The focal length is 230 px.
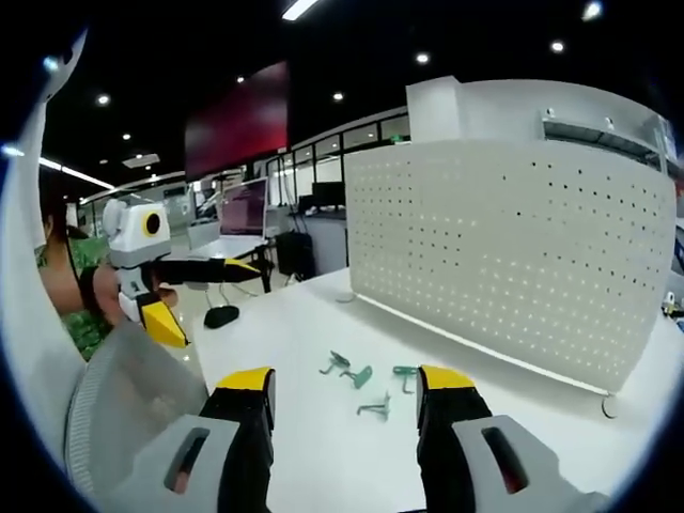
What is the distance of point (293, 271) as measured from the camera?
280.3 cm

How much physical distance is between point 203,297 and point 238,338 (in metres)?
2.487

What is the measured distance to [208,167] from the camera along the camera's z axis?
70.9 cm

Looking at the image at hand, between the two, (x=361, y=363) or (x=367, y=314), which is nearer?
(x=361, y=363)

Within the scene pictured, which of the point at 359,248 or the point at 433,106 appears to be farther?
the point at 433,106

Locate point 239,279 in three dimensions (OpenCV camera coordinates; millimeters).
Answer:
(-129, 19, 254)

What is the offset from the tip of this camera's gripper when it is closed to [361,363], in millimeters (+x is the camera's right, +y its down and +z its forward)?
(16, 116, 234)

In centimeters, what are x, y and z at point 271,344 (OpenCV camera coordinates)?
(-14.9, 16.2, 41.9)

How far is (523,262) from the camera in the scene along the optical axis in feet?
0.879

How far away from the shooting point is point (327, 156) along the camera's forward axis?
4.793 metres

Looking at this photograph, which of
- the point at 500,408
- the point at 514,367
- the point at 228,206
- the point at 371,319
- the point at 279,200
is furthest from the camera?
the point at 279,200

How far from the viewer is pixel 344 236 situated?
237.2 cm

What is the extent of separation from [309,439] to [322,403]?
0.066 meters

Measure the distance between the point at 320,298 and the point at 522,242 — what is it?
49.8 centimetres

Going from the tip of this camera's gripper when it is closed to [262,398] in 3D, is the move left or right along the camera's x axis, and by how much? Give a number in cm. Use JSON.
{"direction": "left", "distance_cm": 4.4}

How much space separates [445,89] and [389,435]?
3063 millimetres

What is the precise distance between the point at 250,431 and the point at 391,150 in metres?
0.469

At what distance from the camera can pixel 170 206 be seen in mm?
4495

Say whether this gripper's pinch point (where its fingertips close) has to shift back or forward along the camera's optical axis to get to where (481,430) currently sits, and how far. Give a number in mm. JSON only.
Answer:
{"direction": "back", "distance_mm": 82}

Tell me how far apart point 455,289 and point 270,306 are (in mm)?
454

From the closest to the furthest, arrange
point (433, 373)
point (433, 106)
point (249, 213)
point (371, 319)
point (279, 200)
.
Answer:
point (433, 373) < point (371, 319) < point (249, 213) < point (433, 106) < point (279, 200)

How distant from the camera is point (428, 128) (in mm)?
2259

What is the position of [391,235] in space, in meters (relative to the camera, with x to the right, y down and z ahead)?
(0.096, -0.060, 0.467)

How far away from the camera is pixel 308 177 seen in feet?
17.808

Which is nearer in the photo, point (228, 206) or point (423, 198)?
point (423, 198)

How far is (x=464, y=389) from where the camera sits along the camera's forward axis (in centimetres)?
7.3

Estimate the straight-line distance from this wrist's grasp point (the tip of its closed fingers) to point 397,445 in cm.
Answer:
19.1
